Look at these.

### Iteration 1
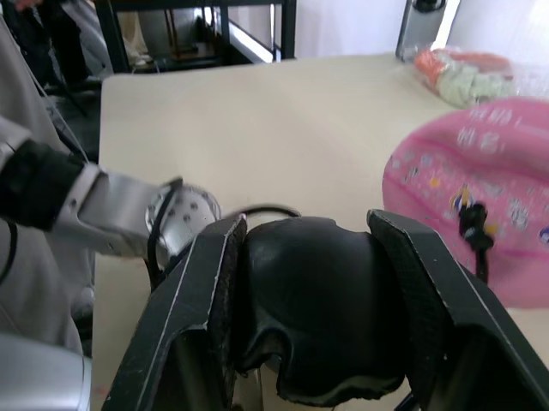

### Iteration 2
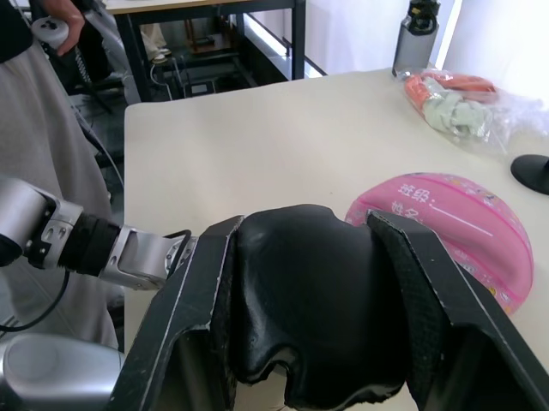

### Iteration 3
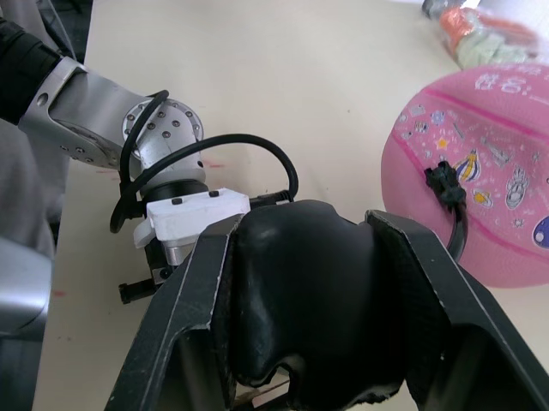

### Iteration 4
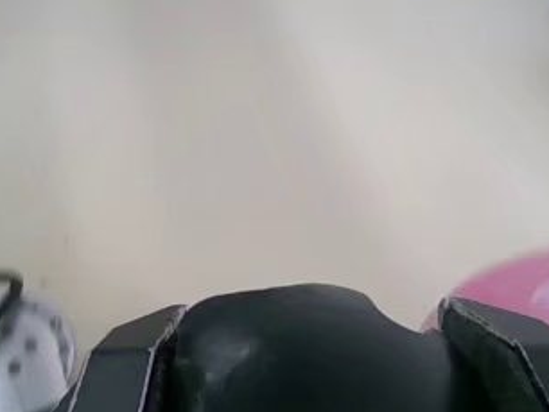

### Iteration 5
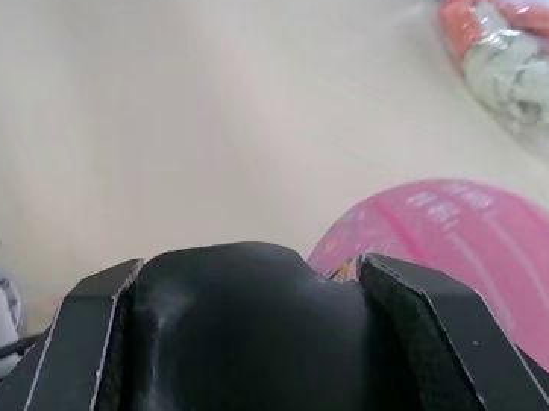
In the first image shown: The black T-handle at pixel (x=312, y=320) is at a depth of 66 mm.
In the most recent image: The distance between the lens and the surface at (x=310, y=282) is 84 mm.
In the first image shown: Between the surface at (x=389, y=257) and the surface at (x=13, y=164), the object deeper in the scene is the surface at (x=13, y=164).
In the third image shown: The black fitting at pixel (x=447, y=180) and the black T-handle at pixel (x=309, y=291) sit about 187 mm from each other.
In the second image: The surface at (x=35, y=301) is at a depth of 669 mm.
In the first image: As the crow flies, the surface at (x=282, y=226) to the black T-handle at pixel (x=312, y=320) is 27 mm.
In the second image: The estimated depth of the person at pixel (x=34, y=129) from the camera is 643 mm.
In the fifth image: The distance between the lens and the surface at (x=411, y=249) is 305 mm.
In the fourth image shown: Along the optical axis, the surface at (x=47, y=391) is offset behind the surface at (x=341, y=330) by 221 mm.
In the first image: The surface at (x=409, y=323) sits 68 mm from the camera.
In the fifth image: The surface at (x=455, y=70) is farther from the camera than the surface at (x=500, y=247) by 430 mm.
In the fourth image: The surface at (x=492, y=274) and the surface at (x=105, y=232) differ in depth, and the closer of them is the surface at (x=492, y=274).
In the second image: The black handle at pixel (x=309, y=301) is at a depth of 68 mm.
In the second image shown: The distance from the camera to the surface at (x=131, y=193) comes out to 587 mm.
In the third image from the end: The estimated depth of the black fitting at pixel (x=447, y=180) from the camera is 218 mm.
